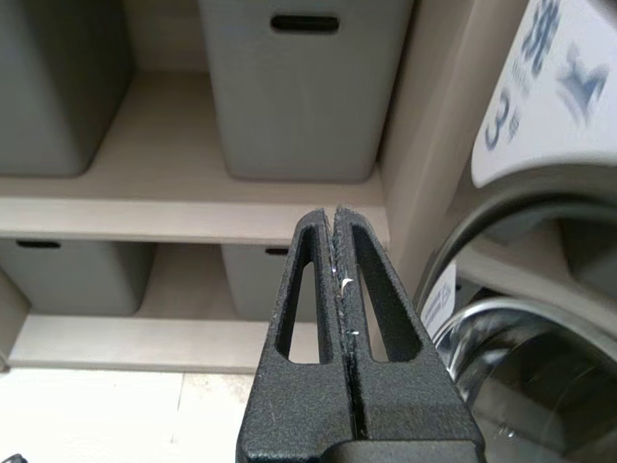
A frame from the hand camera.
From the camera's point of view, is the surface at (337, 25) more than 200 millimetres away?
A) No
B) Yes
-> B
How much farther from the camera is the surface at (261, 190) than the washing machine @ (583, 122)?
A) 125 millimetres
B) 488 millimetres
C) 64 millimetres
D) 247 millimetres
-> B
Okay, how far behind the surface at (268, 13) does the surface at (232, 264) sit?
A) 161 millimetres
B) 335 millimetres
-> B
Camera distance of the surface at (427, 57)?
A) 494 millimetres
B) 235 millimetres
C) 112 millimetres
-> A
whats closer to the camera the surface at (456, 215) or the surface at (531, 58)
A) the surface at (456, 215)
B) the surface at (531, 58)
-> B
